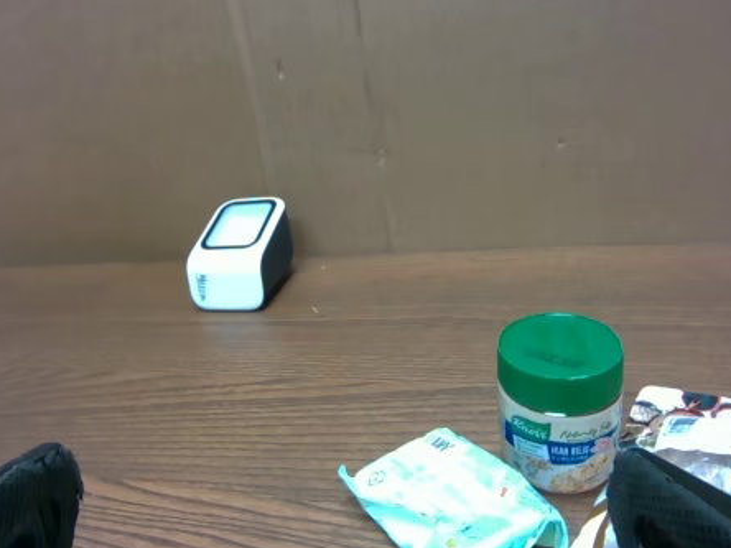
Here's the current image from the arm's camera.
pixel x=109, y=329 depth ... 0.579 m
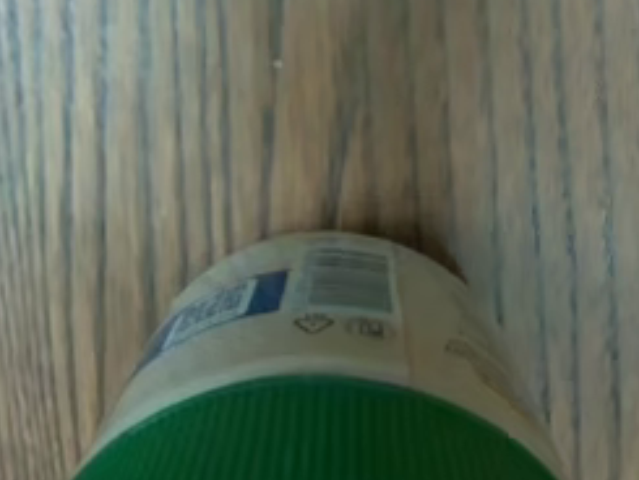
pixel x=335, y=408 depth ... 0.081 m
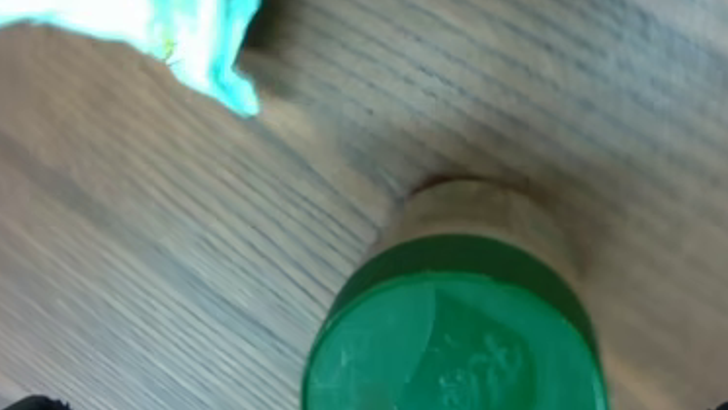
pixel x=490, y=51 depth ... 0.192 m
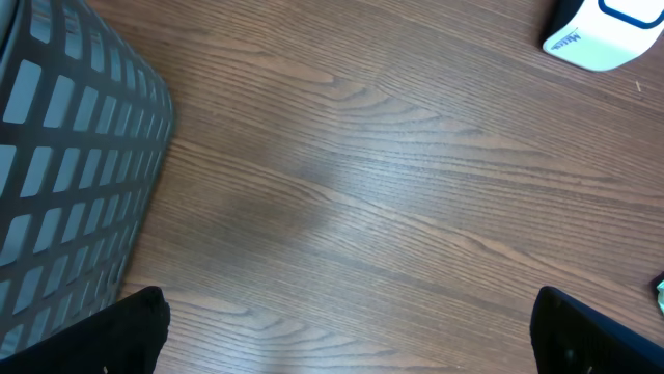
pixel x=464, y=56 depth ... 0.391 m
